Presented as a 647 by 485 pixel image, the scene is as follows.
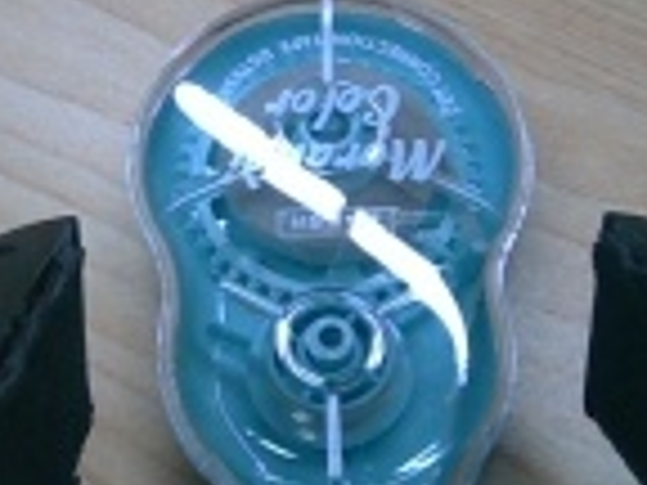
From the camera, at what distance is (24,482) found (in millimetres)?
73

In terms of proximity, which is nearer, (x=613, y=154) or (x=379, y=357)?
(x=379, y=357)

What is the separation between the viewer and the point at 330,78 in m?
0.128

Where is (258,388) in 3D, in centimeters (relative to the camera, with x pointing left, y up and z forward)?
(0.8, -1.7, 11.4)

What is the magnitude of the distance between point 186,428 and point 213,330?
1.2cm

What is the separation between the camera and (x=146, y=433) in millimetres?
123

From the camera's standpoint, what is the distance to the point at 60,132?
144mm

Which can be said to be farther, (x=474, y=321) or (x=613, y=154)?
(x=613, y=154)

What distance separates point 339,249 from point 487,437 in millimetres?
28

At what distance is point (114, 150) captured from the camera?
0.142 m

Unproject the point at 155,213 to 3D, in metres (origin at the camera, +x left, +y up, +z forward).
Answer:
(0.022, 0.004, 0.124)

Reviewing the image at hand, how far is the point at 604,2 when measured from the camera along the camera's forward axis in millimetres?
157

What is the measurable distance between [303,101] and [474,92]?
0.074ft

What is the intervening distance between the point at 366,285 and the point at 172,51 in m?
0.056

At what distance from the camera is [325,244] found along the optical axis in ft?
0.394

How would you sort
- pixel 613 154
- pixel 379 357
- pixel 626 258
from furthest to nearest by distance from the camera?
1. pixel 613 154
2. pixel 379 357
3. pixel 626 258

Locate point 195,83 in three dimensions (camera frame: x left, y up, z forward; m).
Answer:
(0.017, 0.021, 0.130)

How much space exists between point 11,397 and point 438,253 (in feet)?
0.208

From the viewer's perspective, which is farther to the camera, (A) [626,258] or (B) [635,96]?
(B) [635,96]

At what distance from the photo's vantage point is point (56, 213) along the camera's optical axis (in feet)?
0.450

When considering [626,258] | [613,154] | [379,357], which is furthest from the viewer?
[613,154]

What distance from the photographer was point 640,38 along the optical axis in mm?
153
